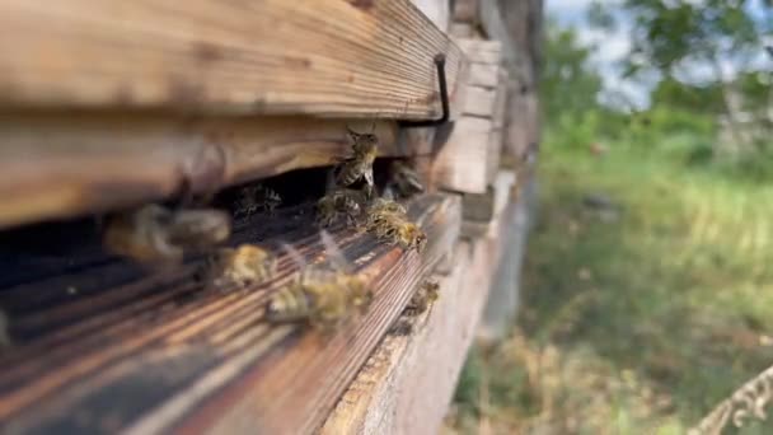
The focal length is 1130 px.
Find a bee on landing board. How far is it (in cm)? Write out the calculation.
Location: (164, 233)
Edge pixels: (103, 238), (230, 227)
Apparent span = √((230 − 103)² + (238 − 227)²) = 127 px
Physical span ≈ 1.4 cm
Distance = focal length × physical span ÷ apparent span = 1130 × 1.4 ÷ 127 = 12.5 cm
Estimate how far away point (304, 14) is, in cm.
13.0
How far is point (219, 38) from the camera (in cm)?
11.2
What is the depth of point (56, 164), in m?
0.101
